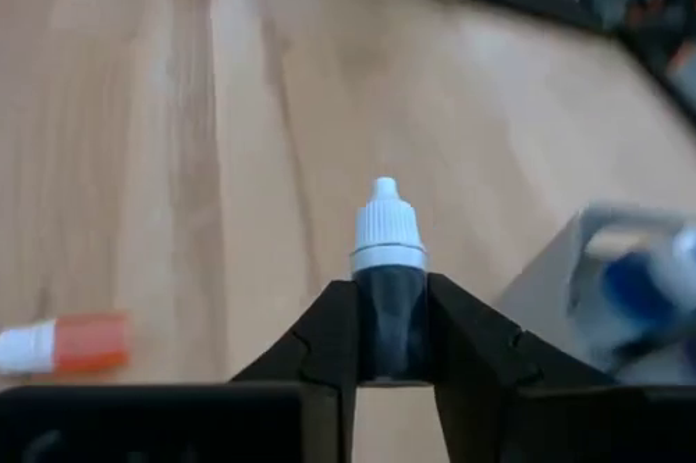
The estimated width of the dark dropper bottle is 15 millimeters.
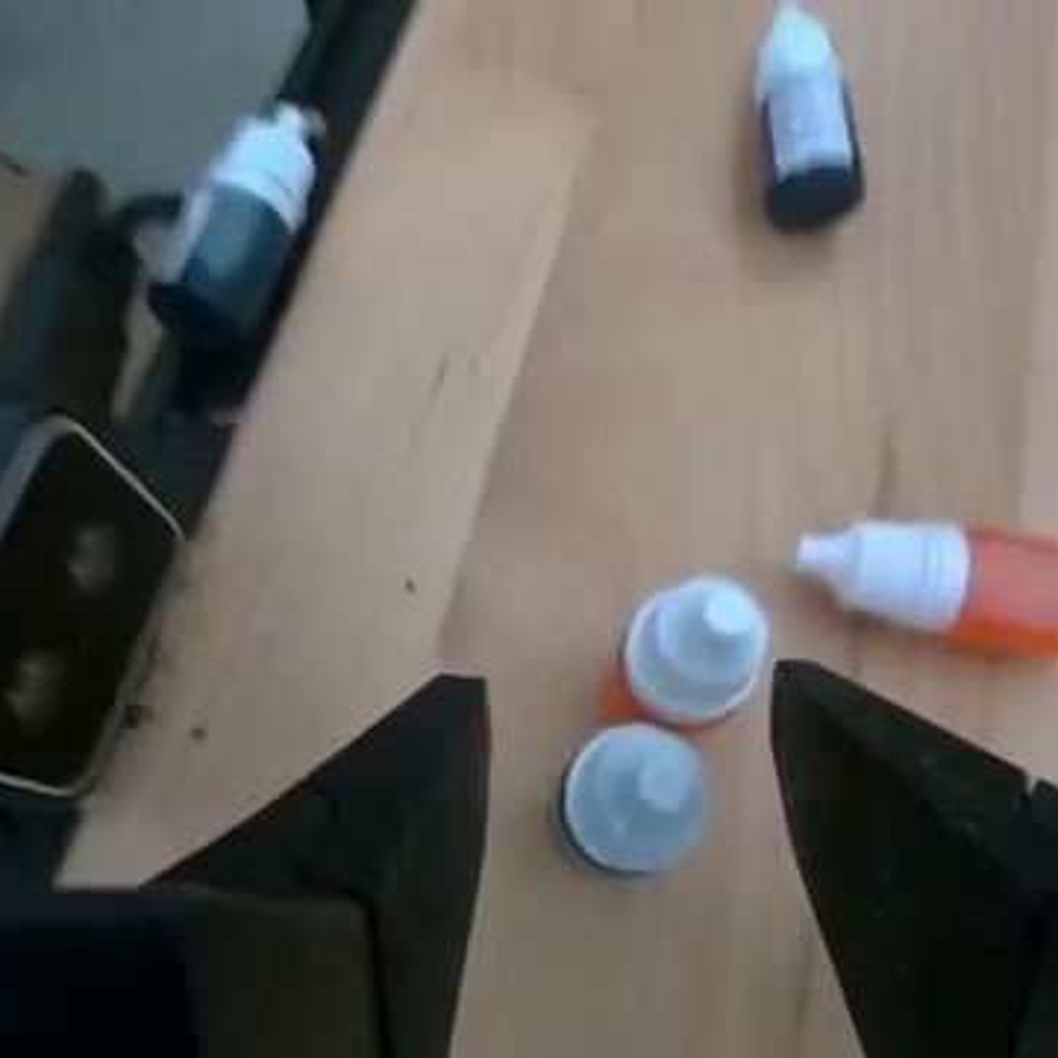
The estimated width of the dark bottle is 18 millimeters.
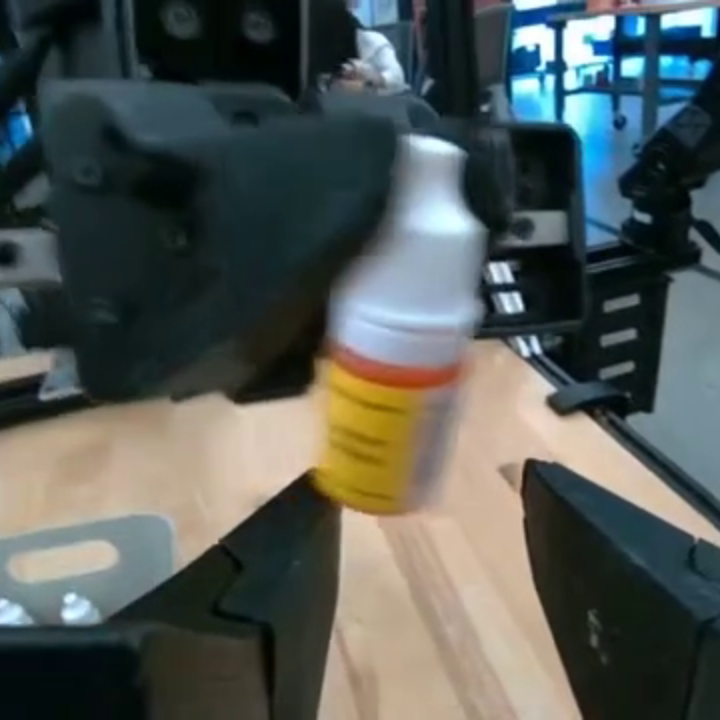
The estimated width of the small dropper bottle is 18 millimeters.
